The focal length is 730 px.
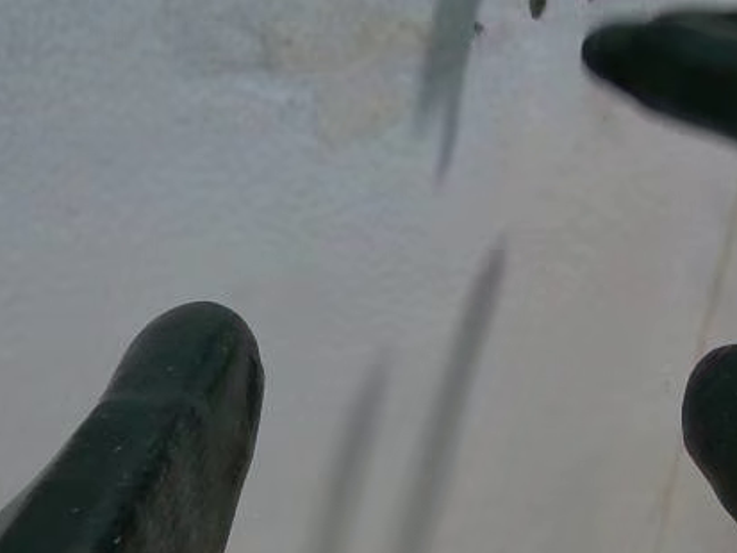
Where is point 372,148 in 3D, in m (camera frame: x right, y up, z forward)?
(0.002, 0.051, 0.298)

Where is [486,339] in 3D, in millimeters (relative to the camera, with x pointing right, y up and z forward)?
(62, -34, 374)

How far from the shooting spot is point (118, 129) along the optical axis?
0.25m

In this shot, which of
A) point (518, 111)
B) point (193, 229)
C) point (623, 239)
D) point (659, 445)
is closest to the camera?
point (193, 229)

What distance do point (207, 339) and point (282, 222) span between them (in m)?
0.20

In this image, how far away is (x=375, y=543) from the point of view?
408 millimetres

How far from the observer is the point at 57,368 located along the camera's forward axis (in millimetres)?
281

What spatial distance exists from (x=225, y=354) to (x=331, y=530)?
0.32m

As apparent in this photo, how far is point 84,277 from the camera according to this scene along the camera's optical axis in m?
0.27

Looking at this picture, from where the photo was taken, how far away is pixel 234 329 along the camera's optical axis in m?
0.10

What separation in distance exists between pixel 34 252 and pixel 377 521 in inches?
9.31

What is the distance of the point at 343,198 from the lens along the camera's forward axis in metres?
0.30

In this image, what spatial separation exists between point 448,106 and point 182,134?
108 millimetres

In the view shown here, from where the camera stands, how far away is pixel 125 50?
24.5 cm

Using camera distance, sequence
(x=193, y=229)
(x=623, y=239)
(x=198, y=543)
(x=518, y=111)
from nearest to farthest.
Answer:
1. (x=198, y=543)
2. (x=193, y=229)
3. (x=518, y=111)
4. (x=623, y=239)

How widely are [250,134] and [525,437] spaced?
0.25 m

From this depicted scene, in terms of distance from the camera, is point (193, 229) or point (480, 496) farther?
point (480, 496)

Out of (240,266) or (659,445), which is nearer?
(240,266)

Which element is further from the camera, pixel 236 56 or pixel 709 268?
pixel 709 268

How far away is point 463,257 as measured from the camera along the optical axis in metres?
0.34

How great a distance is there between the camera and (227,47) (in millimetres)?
257

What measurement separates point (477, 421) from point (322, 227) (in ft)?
0.53

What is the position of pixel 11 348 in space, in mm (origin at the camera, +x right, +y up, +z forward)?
(-128, -27, 271)
